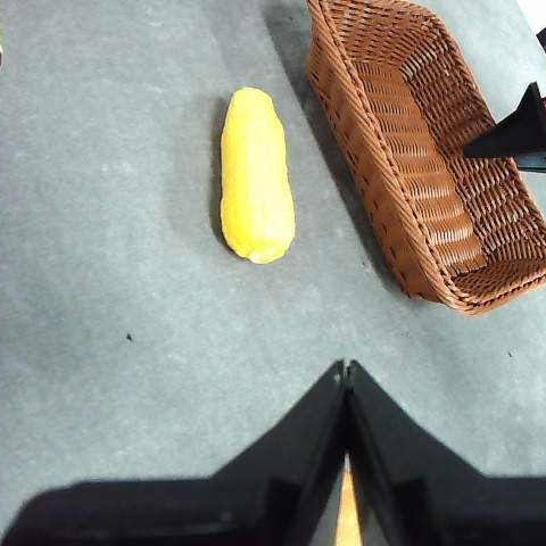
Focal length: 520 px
<question>how far is the corn at pixel (256, 173) away from the gripper tips
[cm] Leave out the unit.</question>
<answer>22.1</answer>
